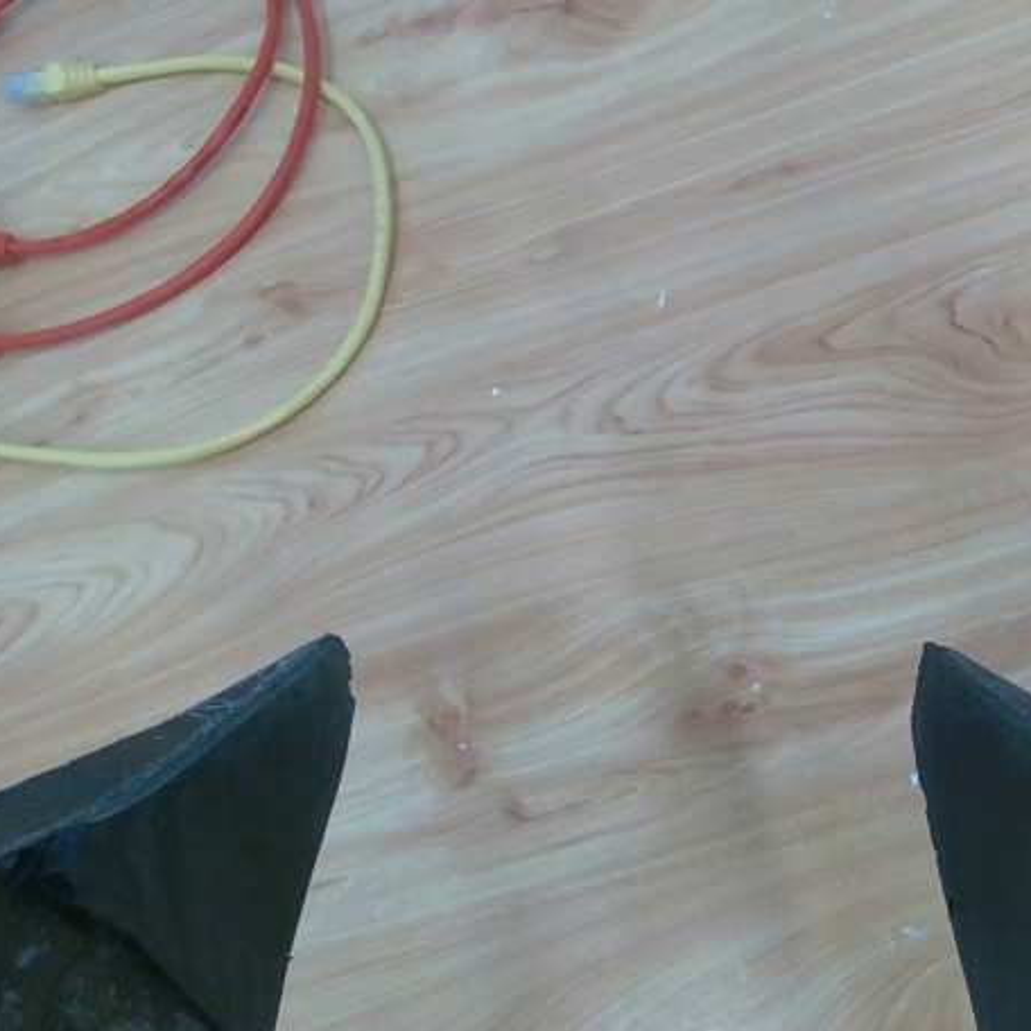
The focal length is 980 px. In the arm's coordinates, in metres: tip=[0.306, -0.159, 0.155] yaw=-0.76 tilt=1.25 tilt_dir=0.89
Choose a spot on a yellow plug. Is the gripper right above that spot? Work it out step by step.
Yellow plug: at (57, 84)
Where the gripper would land: (743, 777)
Gap right in the image ≈ -0.280 m
Gap up in the image ≈ 0.292 m
Image right, in the arm's axes = (cos(yaw), sin(yaw)) = (cos(-0.76), sin(-0.76)) = (0.725, -0.689)
Image up, in the arm's axes = (-sin(yaw), cos(yaw)) = (0.689, 0.725)
Move = gap right × image right + gap up × image up = -0.280 × (0.725, -0.689) + 0.292 × (0.689, 0.725) = (-0.002, 0.405) m
Target = tip + move = (0.306, -0.159) + (-0.002, 0.405) = (0.304, 0.246) m
Length of the move = √((-0.002)² + 0.405²) = 0.405 m
Lined up (within 0.02 m)? 0.405 ≥ 0.02, so no
